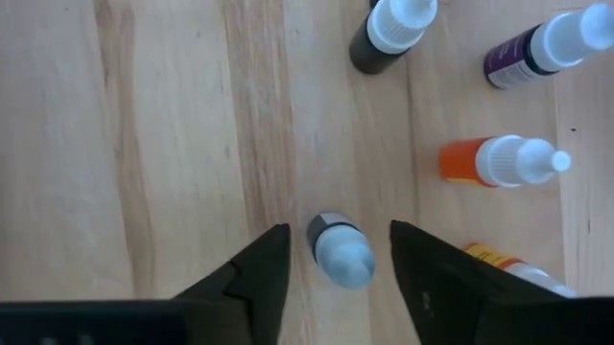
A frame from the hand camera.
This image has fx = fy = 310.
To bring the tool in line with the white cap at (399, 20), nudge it right.
